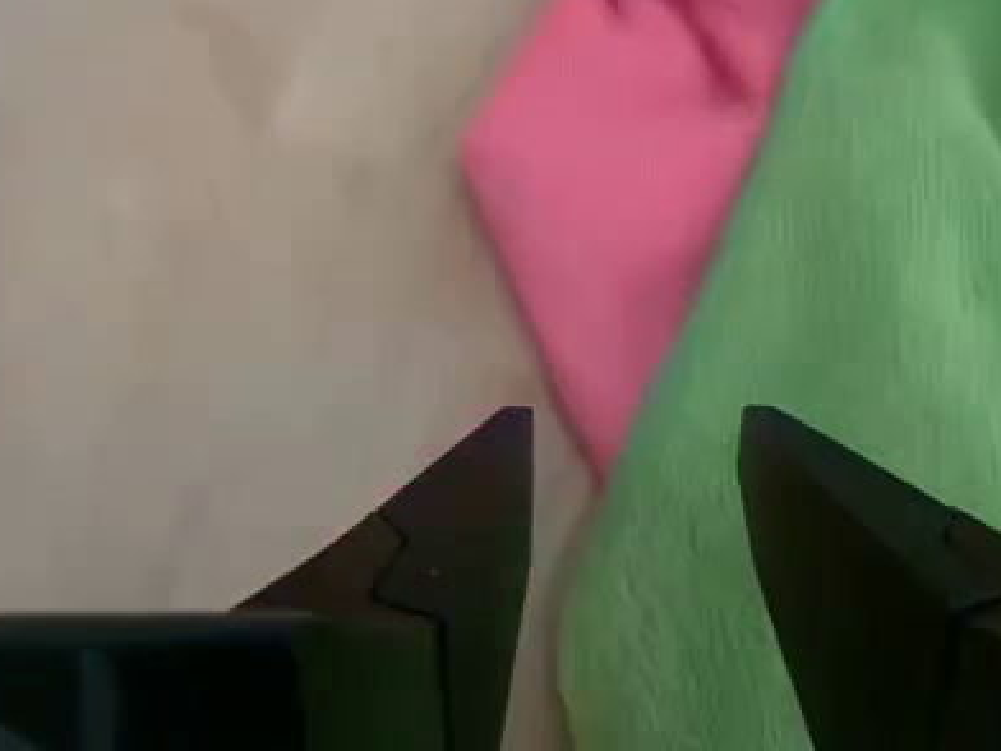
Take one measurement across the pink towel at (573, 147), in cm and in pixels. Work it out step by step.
True span ≈ 4.9 cm
Endpoints: (484, 110), (727, 211)
Span in pixels = √((727 − 484)² + (211 − 110)²) = 263 px
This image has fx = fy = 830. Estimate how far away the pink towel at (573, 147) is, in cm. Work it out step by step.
Depth = focal length × true span ÷ span in pixels = 830 × 4.9 ÷ 263 = 15.5 cm
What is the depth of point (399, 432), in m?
0.130
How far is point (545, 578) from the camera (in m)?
0.124
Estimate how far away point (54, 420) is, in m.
0.119
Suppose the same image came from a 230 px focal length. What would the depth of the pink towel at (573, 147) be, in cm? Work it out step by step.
Depth = focal length × true span ÷ span in pixels = 230 × 4.9 ÷ 263 = 4.3 cm
